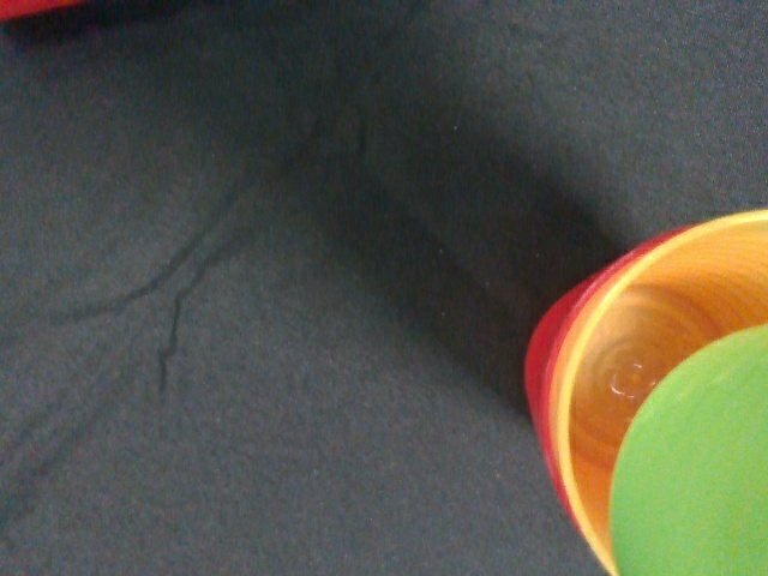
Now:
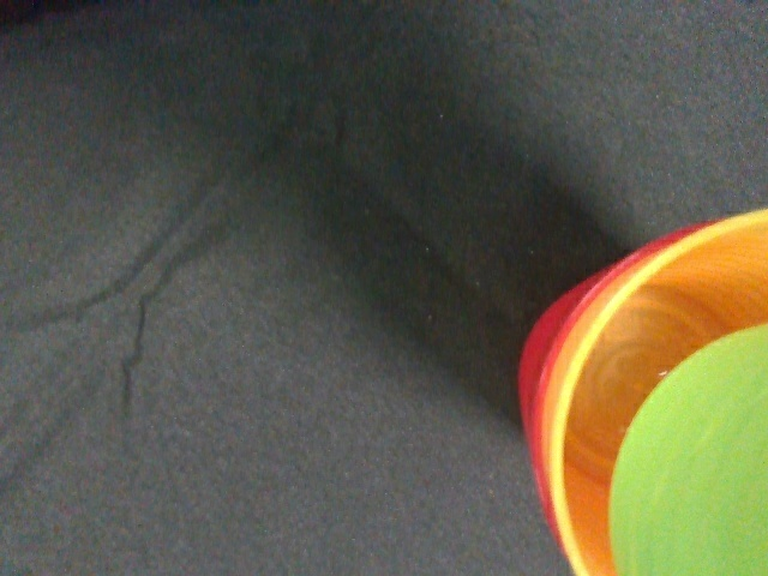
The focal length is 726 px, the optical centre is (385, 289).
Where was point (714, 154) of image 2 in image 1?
[706, 165]
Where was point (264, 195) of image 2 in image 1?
[291, 199]
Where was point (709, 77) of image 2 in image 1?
[703, 94]
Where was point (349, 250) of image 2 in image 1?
[369, 251]
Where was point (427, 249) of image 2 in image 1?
[441, 251]
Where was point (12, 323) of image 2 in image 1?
[56, 316]
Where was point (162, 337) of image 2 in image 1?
[195, 331]
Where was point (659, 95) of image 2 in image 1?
[656, 111]
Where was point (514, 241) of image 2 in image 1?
[521, 244]
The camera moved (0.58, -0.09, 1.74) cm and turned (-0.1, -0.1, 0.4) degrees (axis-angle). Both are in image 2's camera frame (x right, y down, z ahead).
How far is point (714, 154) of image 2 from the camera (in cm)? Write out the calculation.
In image 1: (706, 165)
Lens distortion: small
Corrected for the turn = (706, 165) rotated by (0.1, 0.1, -0.4) degrees = (707, 161)
Shift in x = 707 − 714 = -7 px, too small to triangulate
Depth ≈ 21.0 cm
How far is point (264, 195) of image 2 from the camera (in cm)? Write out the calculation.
In image 1: (291, 199)
Lens distortion: small
Corrected for the turn = (291, 199) rotated by (0.1, 0.1, -0.4) degrees = (292, 198)
Shift in x = 292 − 264 = 28 px
Pixels from centre = 292 − 385 = -93 px
Depth = (focal length × move right − pixels from centre × move ahead) / shift = (726 × 0.58 − (-93) × 1.74) / 28 = (421.08 − (-161.82)) / 28 = 582.9 / 28 = 20.8 cm
